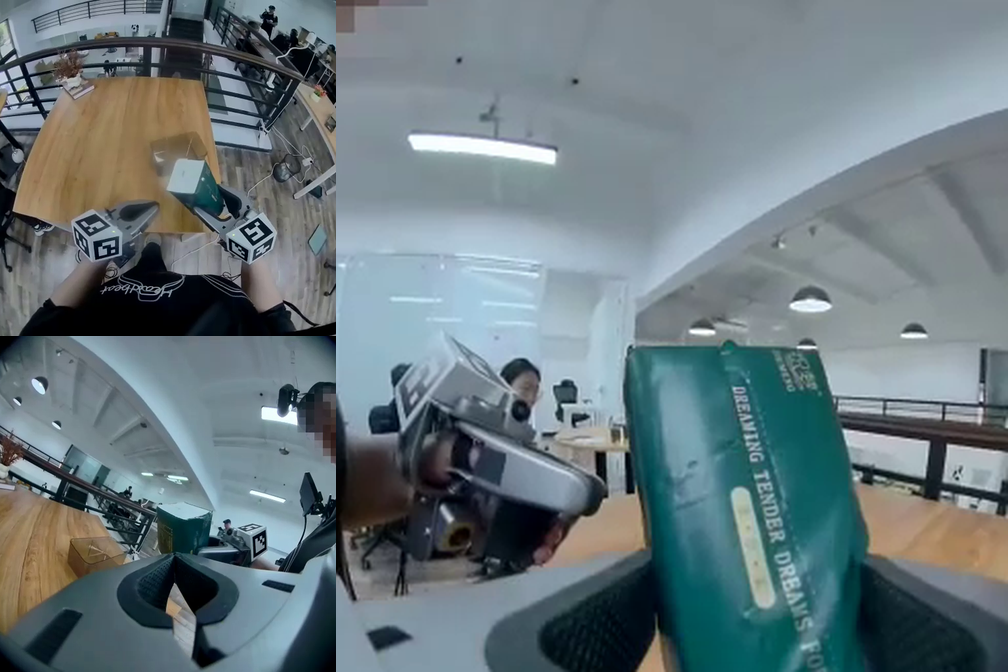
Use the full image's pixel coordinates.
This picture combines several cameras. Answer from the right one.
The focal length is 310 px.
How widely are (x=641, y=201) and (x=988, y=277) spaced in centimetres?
676.8

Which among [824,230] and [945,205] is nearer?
[945,205]

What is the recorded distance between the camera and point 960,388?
16.317 ft

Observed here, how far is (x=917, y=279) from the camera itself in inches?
210.29

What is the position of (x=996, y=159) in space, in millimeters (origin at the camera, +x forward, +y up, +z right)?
(2185, 2316, 3421)

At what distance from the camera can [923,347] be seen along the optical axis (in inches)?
234.57

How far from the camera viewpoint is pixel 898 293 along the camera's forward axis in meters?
6.05

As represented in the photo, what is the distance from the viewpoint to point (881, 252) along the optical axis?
4.72 metres

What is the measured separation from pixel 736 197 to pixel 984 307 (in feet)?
20.62

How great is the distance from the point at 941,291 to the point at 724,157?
19.896 feet

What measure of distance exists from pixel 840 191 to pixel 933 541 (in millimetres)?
1863

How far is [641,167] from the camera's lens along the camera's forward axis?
4.03 metres

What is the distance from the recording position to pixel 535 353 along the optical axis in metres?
3.87

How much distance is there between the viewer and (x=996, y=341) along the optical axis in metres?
4.42

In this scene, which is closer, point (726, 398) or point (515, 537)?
point (726, 398)

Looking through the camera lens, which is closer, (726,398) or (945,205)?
(726,398)

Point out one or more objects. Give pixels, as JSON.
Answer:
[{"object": "tissue pack", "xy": [761, 579]}]

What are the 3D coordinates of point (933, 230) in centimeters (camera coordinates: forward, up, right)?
(386.1, 193.8, 400.3)
